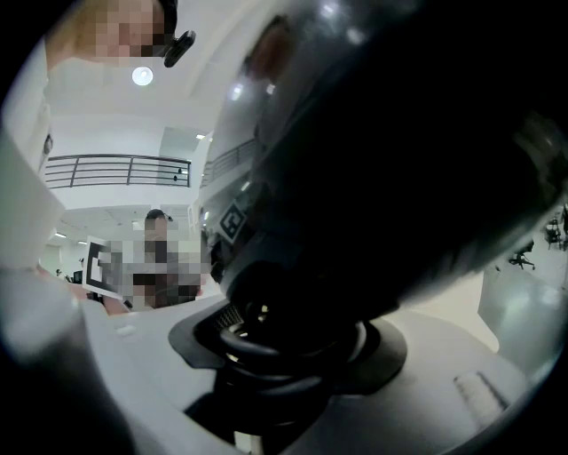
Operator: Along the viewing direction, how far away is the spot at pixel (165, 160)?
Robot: 282 cm
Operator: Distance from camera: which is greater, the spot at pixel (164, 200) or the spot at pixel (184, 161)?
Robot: the spot at pixel (184, 161)
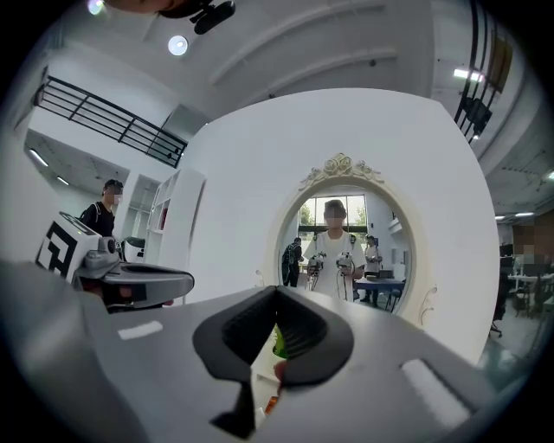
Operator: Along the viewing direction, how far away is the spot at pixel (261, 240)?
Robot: 55 cm
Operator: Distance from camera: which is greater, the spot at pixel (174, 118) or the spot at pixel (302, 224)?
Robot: the spot at pixel (174, 118)
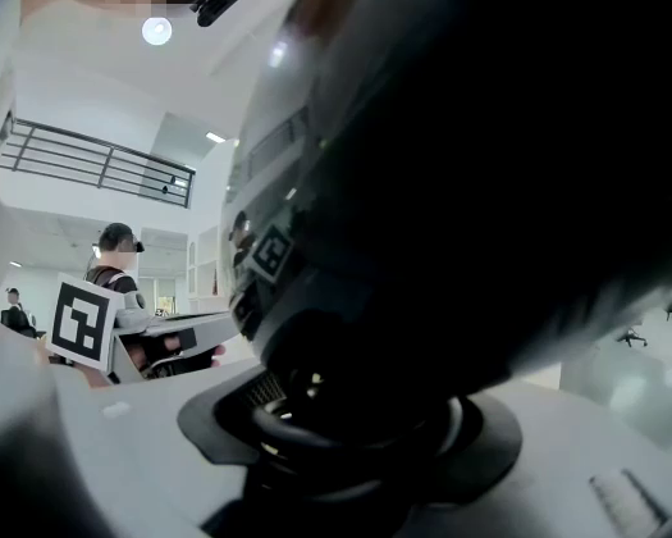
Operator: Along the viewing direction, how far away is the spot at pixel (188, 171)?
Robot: 302 cm
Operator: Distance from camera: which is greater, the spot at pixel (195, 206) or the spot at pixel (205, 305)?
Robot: the spot at pixel (195, 206)
